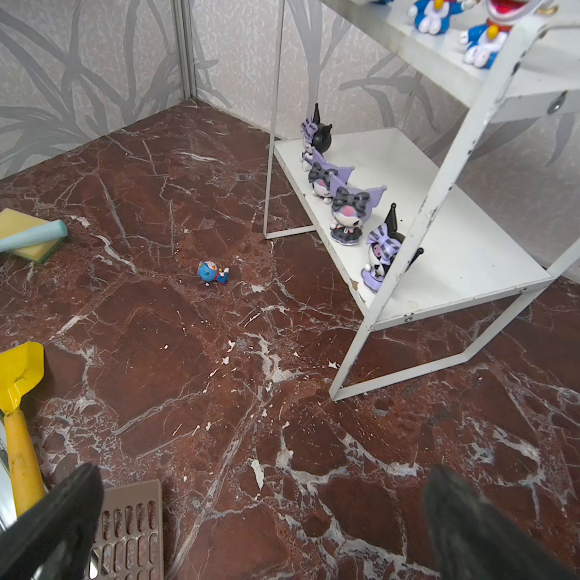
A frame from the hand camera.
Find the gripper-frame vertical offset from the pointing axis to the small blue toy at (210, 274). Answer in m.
down by 0.114 m
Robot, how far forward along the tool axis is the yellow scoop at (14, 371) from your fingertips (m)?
0.248 m
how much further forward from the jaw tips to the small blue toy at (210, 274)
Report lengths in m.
0.391 m
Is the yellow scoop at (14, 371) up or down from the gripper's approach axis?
down
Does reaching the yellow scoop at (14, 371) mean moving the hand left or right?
left
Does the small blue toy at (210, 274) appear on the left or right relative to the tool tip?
left
